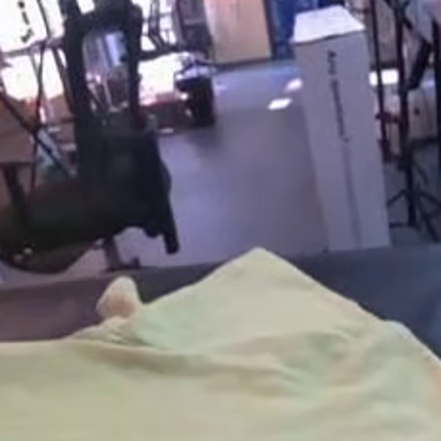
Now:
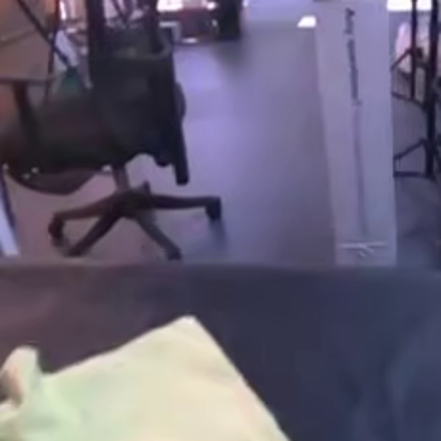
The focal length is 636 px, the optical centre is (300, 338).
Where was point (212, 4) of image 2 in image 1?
[185, 95]
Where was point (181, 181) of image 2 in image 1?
[172, 250]
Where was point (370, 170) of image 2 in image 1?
[364, 207]
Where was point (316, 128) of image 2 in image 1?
[297, 195]
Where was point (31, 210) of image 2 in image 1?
hidden
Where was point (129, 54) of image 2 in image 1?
[114, 133]
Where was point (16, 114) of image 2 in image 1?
[7, 199]
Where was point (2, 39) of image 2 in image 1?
out of view
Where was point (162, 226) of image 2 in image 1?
hidden
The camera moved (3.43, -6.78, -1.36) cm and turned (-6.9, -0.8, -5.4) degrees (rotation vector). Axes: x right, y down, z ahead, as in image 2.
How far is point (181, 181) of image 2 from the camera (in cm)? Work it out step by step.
Match in image 1: (172, 250)
Lens distortion: small
Without the rotation = (172, 250) rotated by (6.9, 0.8, 5.4) degrees = (191, 159)
Shift in y = 159 − 181 = -22 px
Pixels from centre = 159 − 338 = -179 px
Depth = (focal length × move down − pixels from centre × move ahead) ÷ shift = (636 × (-6.78) − (-179) × (-1.36)) ÷ (-22) = (-4312.08 − 243.44) ÷ (-22) = -4555.52 ÷ (-22) = 207.1 cm
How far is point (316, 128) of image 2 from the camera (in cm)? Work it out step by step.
Match in image 1: (297, 195)
Lens distortion: small
Without the rotation = (297, 195) rotated by (6.9, 0.8, 5.4) degrees = (324, 113)
Shift in y = 113 − 128 = -15 px
Pixels from centre = 113 − 338 = -225 px
Depth = (focal length × move down − pixels from centre × move ahead) ÷ shift = (636 × (-6.78) − (-225) × (-1.36)) ÷ (-15) = (-4312.08 − 306) ÷ (-15) = -4618.08 ÷ (-15) = 307.9 cm
